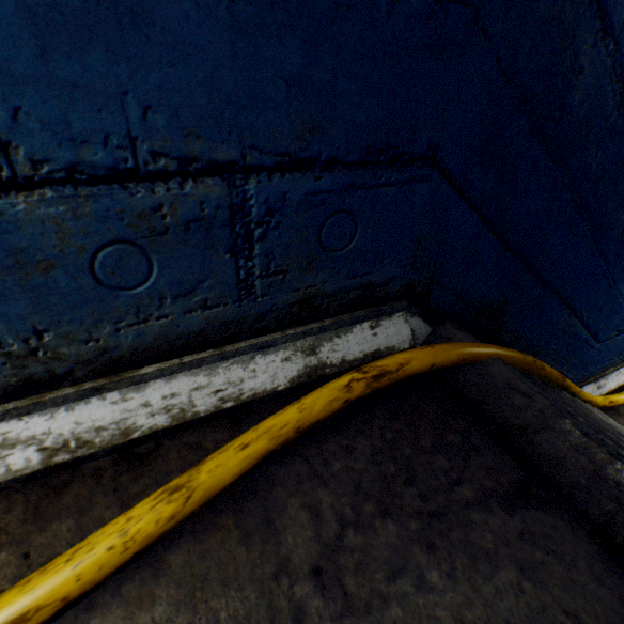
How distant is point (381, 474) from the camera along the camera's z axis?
843mm

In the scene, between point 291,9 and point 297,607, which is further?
point 297,607

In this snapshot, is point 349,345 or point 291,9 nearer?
point 291,9

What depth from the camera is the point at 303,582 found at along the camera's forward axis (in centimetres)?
67

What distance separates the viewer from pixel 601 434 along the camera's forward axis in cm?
114

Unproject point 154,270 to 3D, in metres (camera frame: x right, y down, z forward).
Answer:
(-0.34, -0.09, 0.74)

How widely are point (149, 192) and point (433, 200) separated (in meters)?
0.74

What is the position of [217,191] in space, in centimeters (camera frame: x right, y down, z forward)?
(-20, -25, 70)

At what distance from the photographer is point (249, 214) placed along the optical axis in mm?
758

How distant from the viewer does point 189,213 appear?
27.6 inches

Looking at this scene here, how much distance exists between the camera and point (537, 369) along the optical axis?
1.39 meters

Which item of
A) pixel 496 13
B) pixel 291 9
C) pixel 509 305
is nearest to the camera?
pixel 291 9

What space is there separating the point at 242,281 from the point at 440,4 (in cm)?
72

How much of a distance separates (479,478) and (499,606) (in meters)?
0.25

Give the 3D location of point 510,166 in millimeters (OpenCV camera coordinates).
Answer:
(596, -441, 1021)

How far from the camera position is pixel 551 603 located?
66 cm

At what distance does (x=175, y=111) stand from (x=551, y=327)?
198 cm

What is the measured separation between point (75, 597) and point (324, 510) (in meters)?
0.47

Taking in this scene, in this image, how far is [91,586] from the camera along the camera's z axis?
23.6 inches

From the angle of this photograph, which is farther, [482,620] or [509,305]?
[509,305]

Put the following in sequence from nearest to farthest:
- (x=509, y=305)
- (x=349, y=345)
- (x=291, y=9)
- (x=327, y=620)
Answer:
(x=291, y=9)
(x=327, y=620)
(x=349, y=345)
(x=509, y=305)

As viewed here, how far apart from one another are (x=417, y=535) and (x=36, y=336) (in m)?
0.90

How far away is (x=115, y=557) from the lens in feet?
2.04
